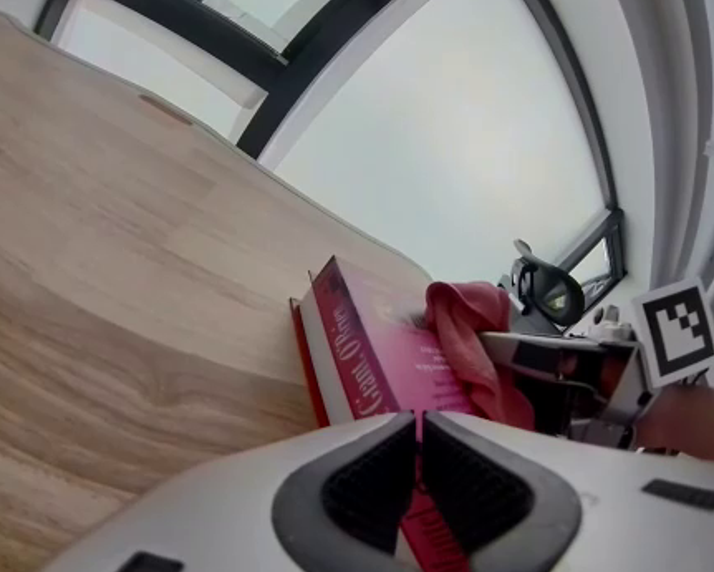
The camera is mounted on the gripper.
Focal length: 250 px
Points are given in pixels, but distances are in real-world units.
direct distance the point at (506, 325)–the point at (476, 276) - 116.1 cm
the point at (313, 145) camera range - 80.3 cm
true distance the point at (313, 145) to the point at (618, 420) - 96.6 cm
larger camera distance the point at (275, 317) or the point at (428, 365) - The point at (275, 317)
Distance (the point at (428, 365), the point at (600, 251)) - 211.3 cm
